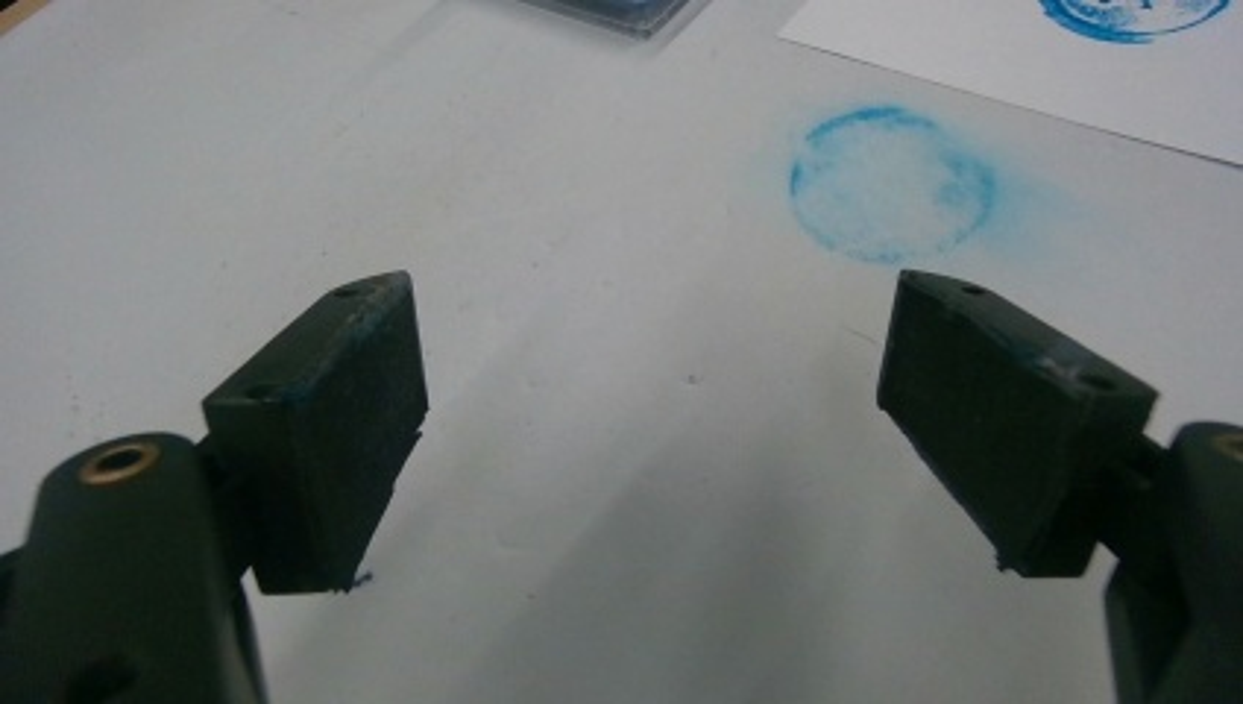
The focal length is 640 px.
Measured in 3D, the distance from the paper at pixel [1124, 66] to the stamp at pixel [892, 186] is 65 millimeters.
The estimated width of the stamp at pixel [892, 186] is 46 millimeters.
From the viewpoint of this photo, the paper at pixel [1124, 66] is 152 millimeters away.
